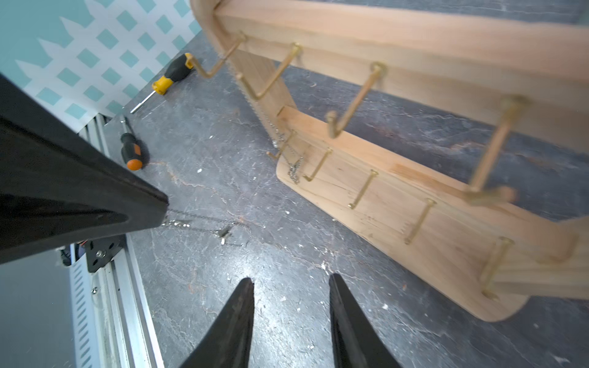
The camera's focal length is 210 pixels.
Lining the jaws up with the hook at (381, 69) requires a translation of 3.3 centimeters right and 8.7 centimeters up.
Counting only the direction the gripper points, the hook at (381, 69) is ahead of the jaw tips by 2.3 centimeters.
